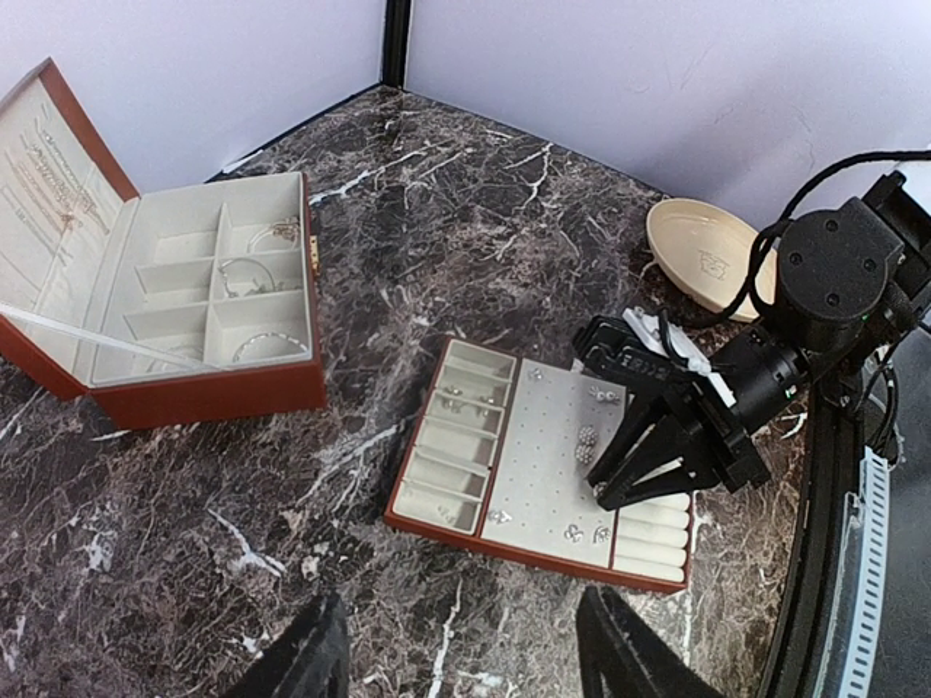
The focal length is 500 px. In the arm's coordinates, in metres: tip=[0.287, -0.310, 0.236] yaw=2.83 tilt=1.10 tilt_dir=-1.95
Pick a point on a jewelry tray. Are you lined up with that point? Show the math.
Jewelry tray: at (489, 483)
Where the gripper would land if lowered vertically: (416, 665)
Gap right in the image: about 0.045 m
Gap up in the image: about 0.118 m
Image right, in the arm's axes = (cos(yaw), sin(yaw)) = (cos(2.83), sin(2.83)) = (-0.952, 0.307)
Image up, in the arm's axes = (-sin(yaw), cos(yaw)) = (-0.307, -0.952)
Move = gap right * image right + gap up * image up = 0.045 * (-0.952, 0.307) + 0.118 * (-0.307, -0.952) = (-0.079, -0.099) m
New position = tip + move = (0.287, -0.310) + (-0.079, -0.099) = (0.208, -0.409) m
Length of the move = sqrt((-0.079)^2 + (-0.099)^2) = 0.127 m
Lined up (within 0.02 m)? 0.127 >= 0.02, so no
